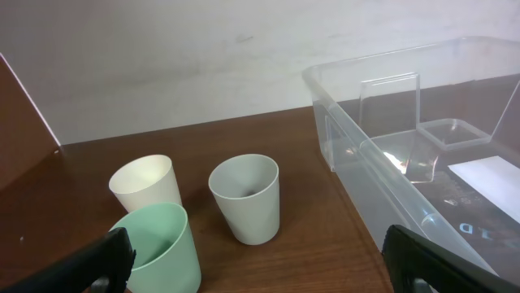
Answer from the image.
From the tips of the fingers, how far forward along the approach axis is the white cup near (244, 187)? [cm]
Around 20.5 cm.
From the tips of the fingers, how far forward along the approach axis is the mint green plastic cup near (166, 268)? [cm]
Around 7.7 cm.
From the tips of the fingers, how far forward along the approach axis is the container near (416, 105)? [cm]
Around 34.5 cm.
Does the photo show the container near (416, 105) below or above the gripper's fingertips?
Above.
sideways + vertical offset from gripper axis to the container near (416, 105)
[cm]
25.4 cm to the right, 5.5 cm down.
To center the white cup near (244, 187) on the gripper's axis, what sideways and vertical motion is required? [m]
0.020 m to the left, 0.119 m down.
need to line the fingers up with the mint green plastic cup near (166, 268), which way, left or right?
Left.
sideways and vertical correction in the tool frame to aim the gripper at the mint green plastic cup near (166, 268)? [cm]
7.6 cm to the left, 11.1 cm down.
